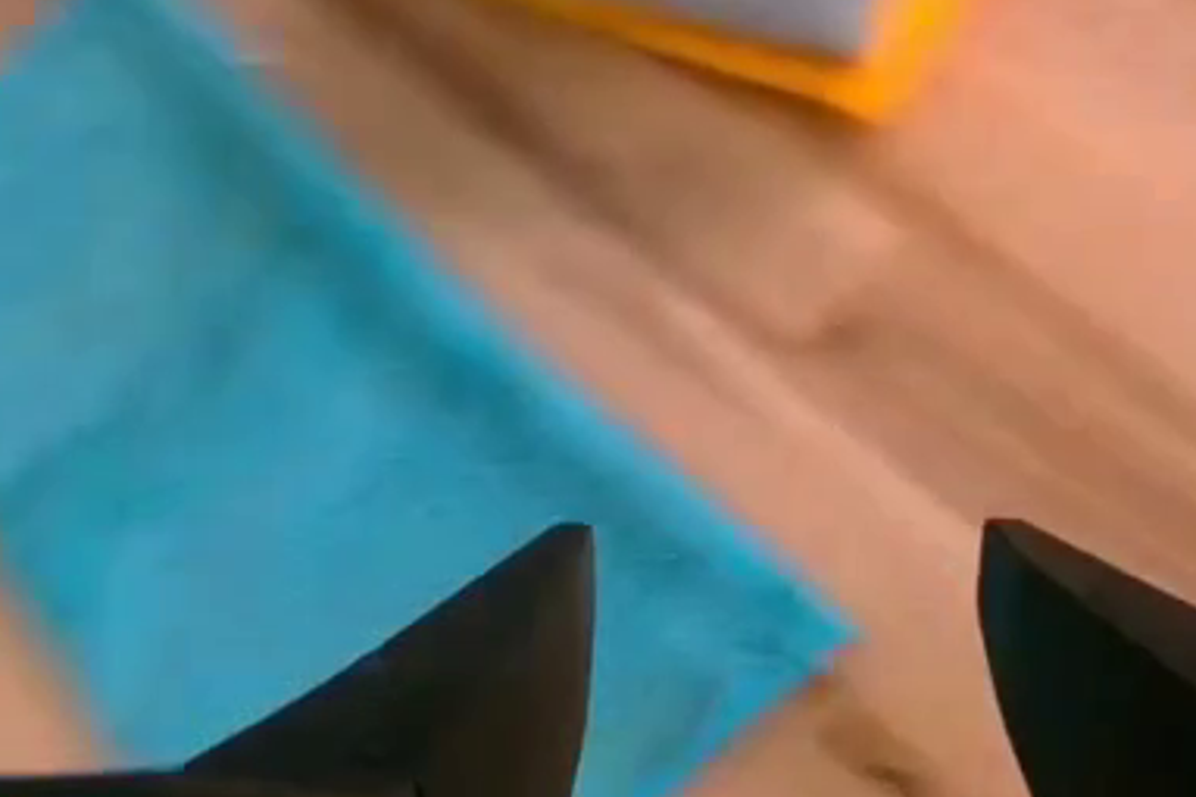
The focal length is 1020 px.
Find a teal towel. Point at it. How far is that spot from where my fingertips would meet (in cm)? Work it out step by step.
Where the fingertips would meet: at (798, 564), depth ≈ 10.9 cm
Teal towel: at (242, 436), depth ≈ 26.2 cm
Forward = object depth − fingertip depth = 26.2 − 10.9 = 15.3 cm
Right of the fingertips ≈ -13.0 cm
Down from the fingertips ≈ -0.7 cm
Total distance = √(forward² + right² + down²) = √(15.3² + (-13.0)² + (-0.7)²) = 20.1 cm
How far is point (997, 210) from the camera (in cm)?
23.5
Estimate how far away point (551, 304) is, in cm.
25.4
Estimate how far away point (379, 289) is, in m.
0.265
